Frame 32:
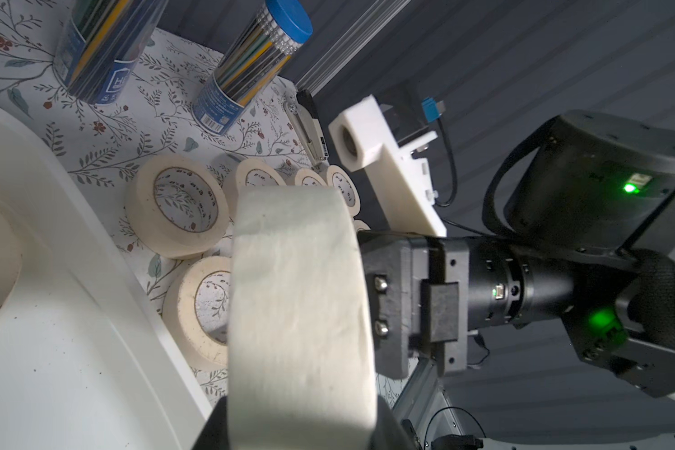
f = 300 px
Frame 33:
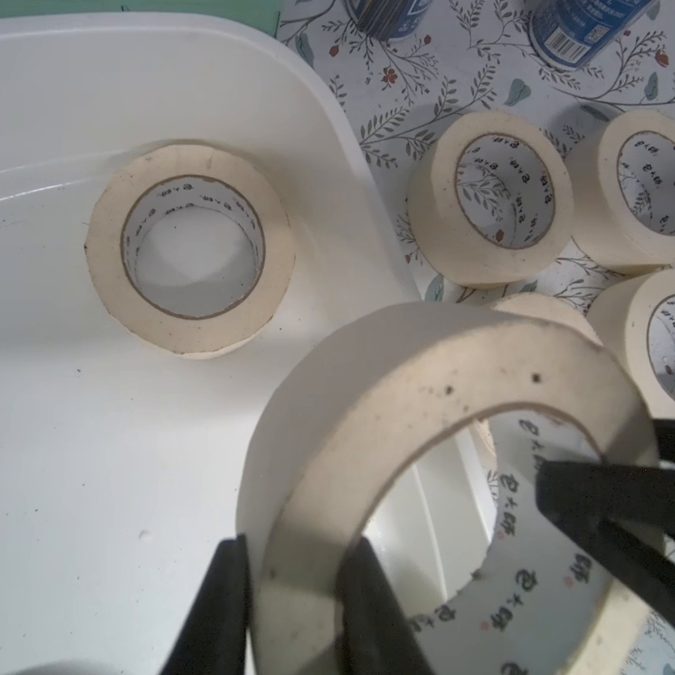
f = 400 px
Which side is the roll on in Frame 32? left
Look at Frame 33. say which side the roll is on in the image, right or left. right
